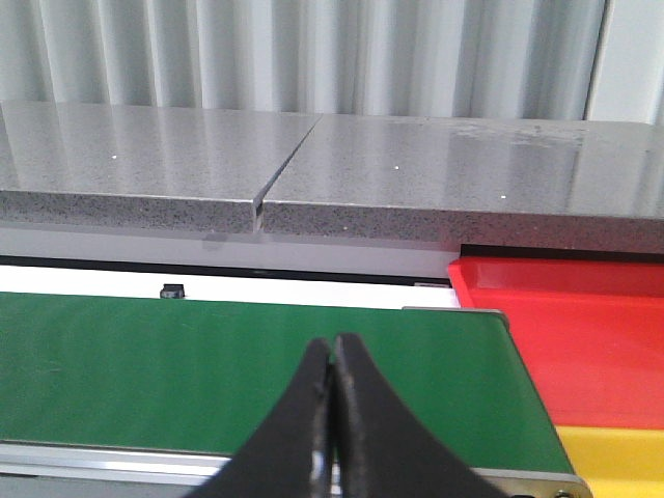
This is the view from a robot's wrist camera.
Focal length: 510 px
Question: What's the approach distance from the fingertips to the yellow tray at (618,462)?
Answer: Depth-wise, along the approach, the yellow tray lies in front of the fingers by 15.8cm.

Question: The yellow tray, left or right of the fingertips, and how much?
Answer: The horizontal offset in the image from the tool tip to the yellow tray is 17.9cm right.

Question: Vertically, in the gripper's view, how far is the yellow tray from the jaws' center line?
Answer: In the wrist camera image, the vertical offset of the yellow tray from the gripper's pointing line is 17.7cm down.

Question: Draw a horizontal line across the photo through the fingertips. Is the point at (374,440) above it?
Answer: No.

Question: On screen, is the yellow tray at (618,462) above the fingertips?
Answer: No.

